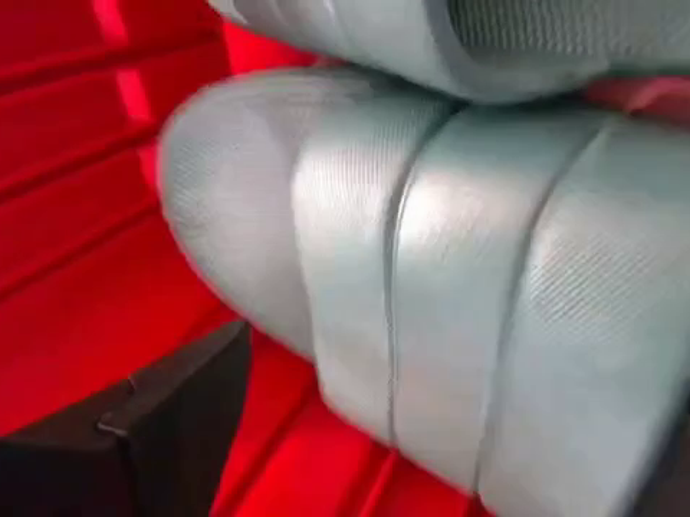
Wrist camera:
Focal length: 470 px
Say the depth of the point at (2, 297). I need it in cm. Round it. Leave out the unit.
14
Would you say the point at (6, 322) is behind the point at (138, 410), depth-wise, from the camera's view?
yes
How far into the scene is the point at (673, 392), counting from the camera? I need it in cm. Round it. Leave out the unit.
7
